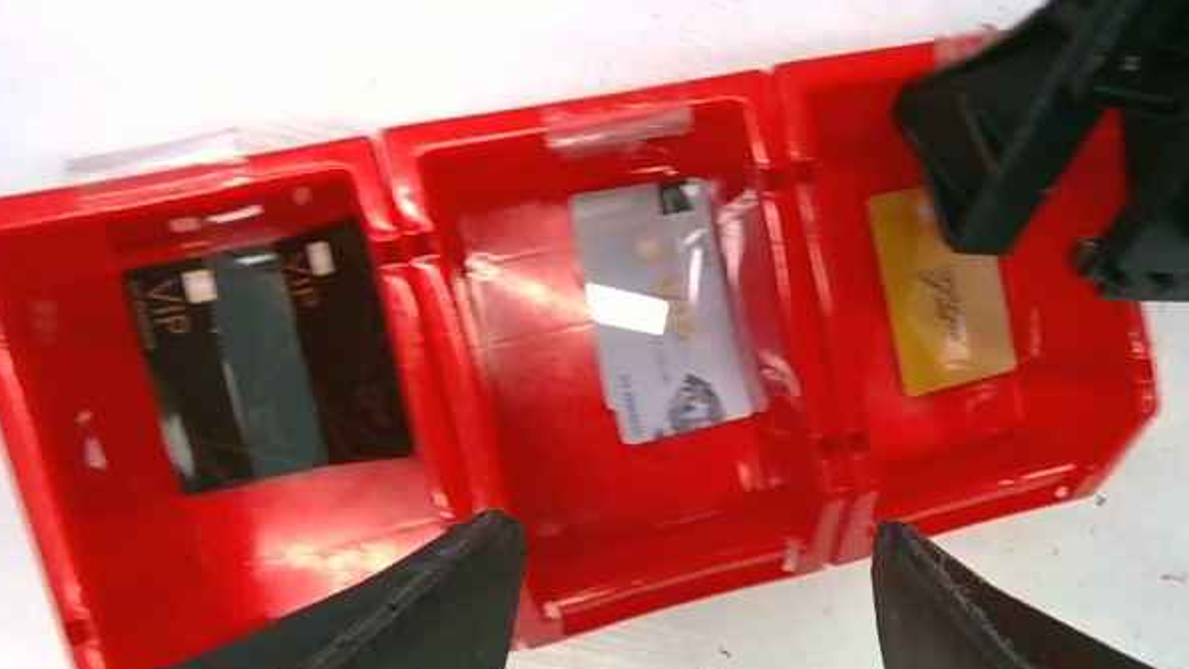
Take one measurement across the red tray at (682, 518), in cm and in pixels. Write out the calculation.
Actual size ≈ 17.0 cm
Edges: (514, 111), (604, 623)
Size in the image = sqrt((604 - 514)^2 + (623 - 111)^2) = 520 px
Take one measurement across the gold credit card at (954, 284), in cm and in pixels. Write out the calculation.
Actual size ≈ 4.8 cm
Edges: (886, 297), (998, 276)
Size in the image = sqrt((998 - 886)^2 + (297 - 276)^2) = 114 px
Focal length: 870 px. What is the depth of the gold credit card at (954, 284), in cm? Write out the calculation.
Depth = focal length * actual size / size in the image = 870 * 4.8 / 114 = 36.6 cm
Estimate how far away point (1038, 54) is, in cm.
22.6
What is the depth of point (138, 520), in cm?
28.1
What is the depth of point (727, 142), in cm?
29.9
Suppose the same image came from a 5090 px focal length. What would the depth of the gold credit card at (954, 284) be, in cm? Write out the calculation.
Depth = focal length * actual size / size in the image = 5090 * 4.8 / 114 = 214.3 cm
